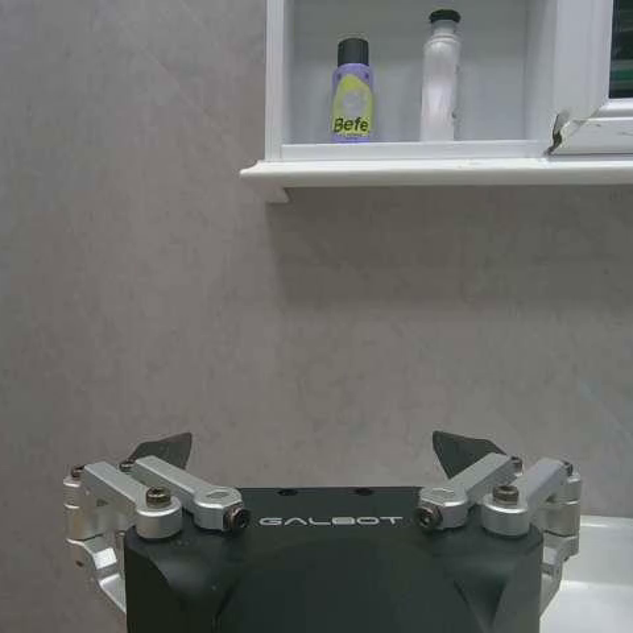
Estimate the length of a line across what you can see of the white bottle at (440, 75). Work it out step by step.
Real span ~ 3.4 cm
Endpoints: (424, 74), (457, 76)
Span in the image = sqrt((457 - 424)**2 + (76 - 74)**2) = 33 px
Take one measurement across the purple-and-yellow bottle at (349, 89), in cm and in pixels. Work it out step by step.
Real span ~ 4.2 cm
Endpoints: (332, 89), (372, 89)
Span in the image = 372 - 332 = 40 px
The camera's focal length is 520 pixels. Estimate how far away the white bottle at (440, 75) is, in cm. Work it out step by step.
Depth = focal length * real span / span in the image = 520 * 3.4 / 33 = 53.6 cm
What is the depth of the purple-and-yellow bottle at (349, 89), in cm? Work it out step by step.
Depth = focal length * real span / span in the image = 520 * 4.2 / 40 = 54.6 cm
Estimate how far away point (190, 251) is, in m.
0.652
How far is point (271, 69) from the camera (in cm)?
52.7
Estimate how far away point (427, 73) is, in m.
0.543
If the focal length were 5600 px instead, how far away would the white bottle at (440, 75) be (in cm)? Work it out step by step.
Depth = focal length * real span / span in the image = 5600 * 3.4 / 33 = 577.0 cm
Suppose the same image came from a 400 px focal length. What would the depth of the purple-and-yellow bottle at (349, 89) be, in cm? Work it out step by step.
Depth = focal length * real span / span in the image = 400 * 4.2 / 40 = 42.0 cm
